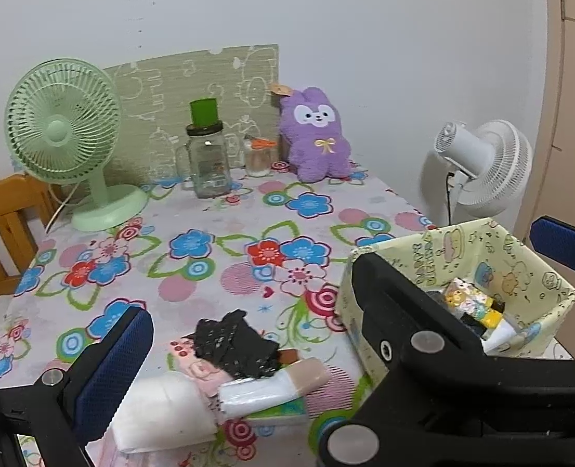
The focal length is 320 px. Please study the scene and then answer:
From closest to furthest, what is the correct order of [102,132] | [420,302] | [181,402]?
[420,302], [181,402], [102,132]

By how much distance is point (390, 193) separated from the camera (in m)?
0.602

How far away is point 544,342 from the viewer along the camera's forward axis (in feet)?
0.670

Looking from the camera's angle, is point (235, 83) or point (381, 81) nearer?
point (235, 83)

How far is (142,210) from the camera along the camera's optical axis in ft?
1.925

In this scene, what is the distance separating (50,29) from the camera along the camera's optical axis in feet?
1.434

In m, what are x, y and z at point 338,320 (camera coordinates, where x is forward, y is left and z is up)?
(0.349, -0.057, -0.098)

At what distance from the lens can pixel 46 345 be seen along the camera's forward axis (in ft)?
0.995

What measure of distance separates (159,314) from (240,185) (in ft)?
1.180

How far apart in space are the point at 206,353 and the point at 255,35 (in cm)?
63.0

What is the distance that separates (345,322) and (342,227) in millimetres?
214

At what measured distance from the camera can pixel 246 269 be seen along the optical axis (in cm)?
43.1

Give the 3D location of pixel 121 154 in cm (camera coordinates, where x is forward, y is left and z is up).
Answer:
(64.6, 38.0, 17.8)

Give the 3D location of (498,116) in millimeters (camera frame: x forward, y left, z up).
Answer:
(896, -746, 401)

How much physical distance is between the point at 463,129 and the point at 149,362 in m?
0.821

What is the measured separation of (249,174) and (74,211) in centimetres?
39.4

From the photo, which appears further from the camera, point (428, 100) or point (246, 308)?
point (428, 100)

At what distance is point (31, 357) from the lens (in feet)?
0.930

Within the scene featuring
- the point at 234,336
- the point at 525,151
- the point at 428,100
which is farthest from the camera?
the point at 428,100

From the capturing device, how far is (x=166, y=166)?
27.42 inches

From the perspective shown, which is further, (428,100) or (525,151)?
(428,100)

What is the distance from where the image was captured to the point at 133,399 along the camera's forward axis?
0.218 m

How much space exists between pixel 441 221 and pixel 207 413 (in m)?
1.047
